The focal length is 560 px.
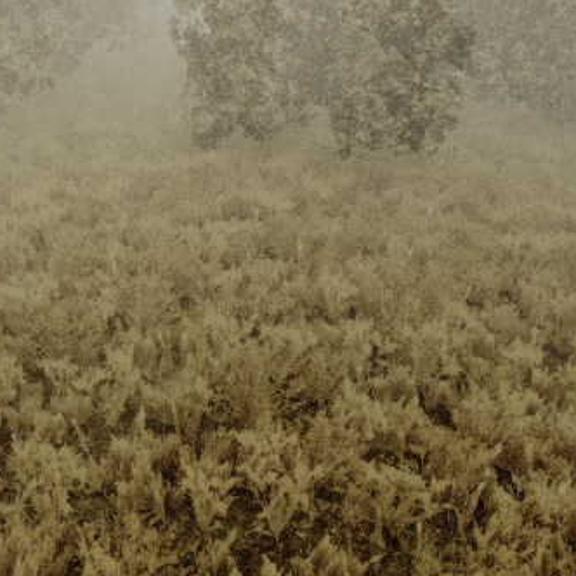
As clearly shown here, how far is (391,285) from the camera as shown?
256 inches

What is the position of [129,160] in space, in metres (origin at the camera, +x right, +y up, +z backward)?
(-2.81, 2.25, -9.29)

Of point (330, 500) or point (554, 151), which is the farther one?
point (554, 151)

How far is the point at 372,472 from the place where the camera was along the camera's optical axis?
4138mm

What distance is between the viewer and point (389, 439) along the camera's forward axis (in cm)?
508

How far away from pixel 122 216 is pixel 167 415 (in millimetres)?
3408

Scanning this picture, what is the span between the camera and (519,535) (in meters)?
4.38

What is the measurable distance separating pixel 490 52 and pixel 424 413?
9798 mm

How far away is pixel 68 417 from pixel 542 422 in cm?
419

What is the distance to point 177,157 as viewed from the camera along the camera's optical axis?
30.0 feet

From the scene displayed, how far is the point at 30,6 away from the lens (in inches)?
351

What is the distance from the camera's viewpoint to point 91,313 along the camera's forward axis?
5.67 m

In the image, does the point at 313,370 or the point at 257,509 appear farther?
the point at 313,370

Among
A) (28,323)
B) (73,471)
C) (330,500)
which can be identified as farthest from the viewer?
(28,323)

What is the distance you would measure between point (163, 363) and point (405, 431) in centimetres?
221

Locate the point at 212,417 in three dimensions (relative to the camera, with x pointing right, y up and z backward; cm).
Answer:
(-66, -105, -472)

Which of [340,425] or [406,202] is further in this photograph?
[406,202]

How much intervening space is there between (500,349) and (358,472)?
2377 millimetres

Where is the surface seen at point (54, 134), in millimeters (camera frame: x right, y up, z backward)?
(-4454, 2922, -9774)

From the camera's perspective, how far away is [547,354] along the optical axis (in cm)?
673

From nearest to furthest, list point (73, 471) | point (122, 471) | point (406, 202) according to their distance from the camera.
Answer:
point (73, 471)
point (122, 471)
point (406, 202)

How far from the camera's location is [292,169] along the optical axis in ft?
31.2

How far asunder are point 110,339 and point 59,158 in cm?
410
